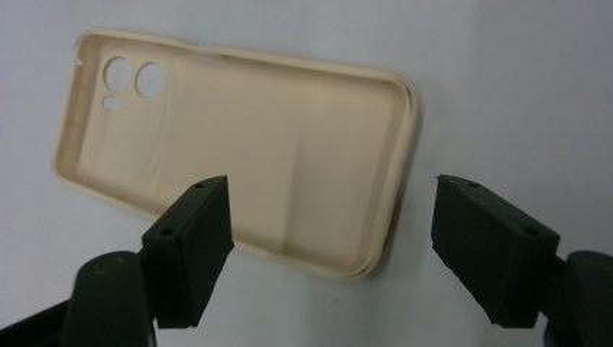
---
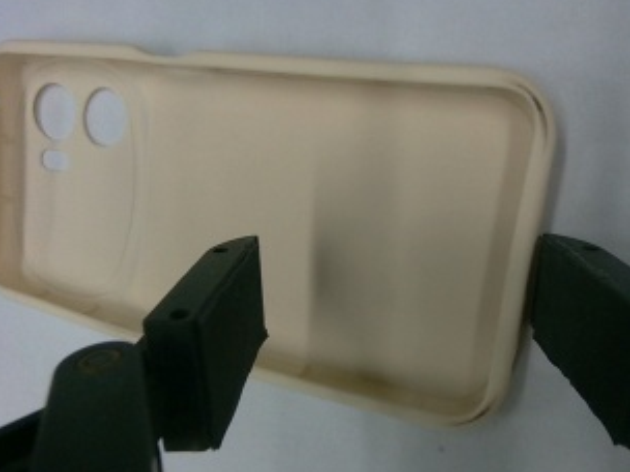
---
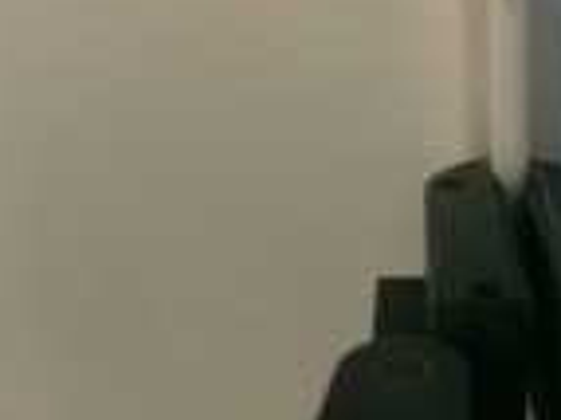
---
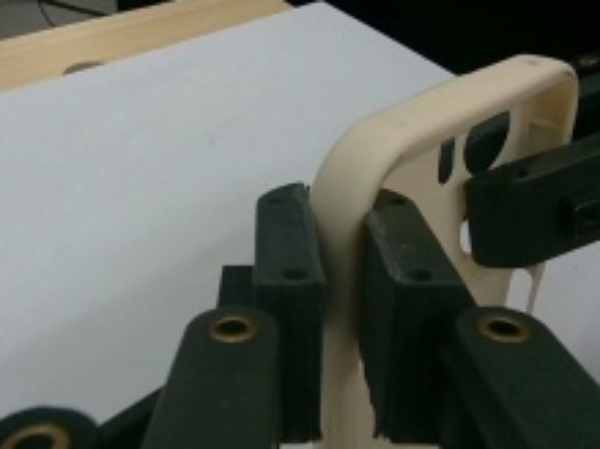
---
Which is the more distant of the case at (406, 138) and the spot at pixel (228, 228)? The spot at pixel (228, 228)
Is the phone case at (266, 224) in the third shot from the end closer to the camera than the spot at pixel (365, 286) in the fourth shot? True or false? False
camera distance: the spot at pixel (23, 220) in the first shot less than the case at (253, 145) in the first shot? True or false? False
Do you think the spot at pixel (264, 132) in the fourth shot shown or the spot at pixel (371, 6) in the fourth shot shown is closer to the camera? The spot at pixel (264, 132) in the fourth shot shown
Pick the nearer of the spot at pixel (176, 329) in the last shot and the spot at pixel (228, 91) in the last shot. The spot at pixel (176, 329) in the last shot
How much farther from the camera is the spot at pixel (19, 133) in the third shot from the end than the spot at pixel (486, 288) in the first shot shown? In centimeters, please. 9.7 centimeters
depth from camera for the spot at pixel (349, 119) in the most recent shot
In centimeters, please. 44.0 centimeters
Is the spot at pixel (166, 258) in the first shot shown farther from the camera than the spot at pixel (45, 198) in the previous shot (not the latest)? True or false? False
